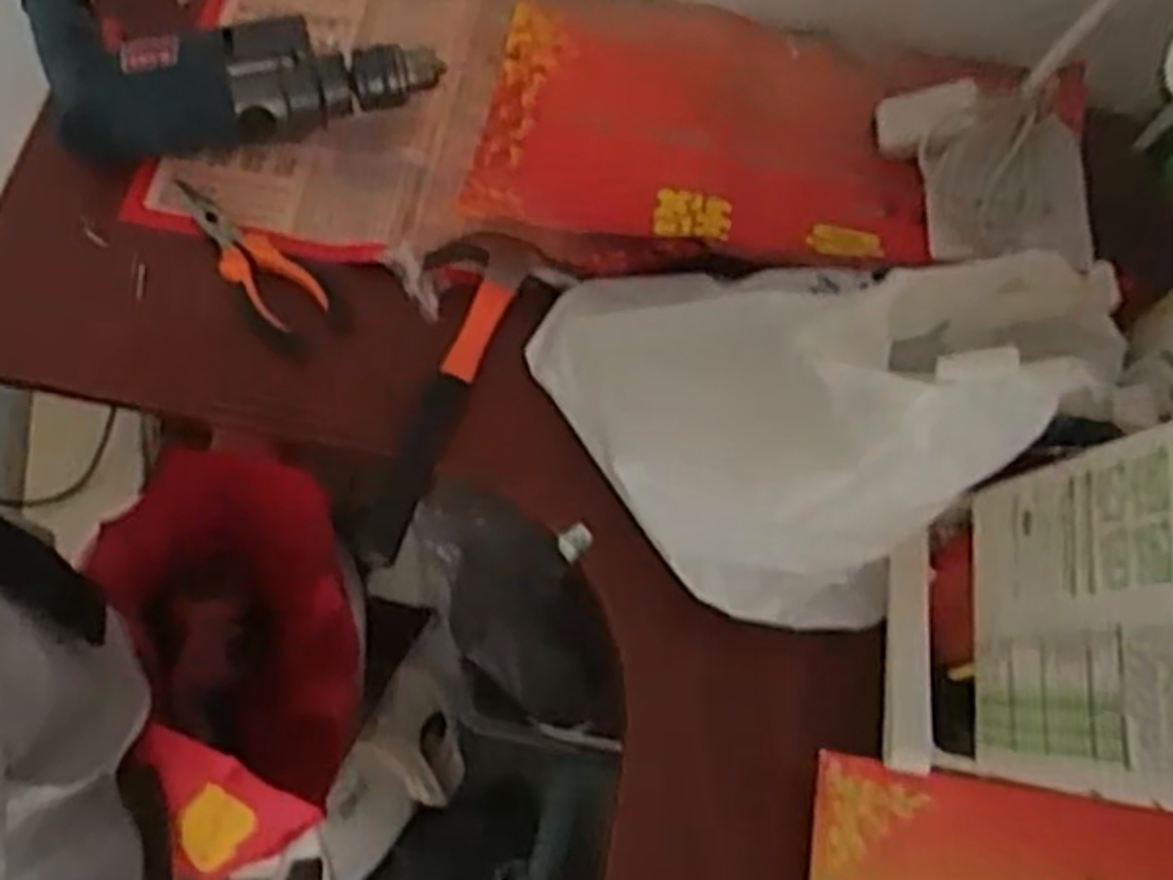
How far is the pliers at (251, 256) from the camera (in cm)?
75.3
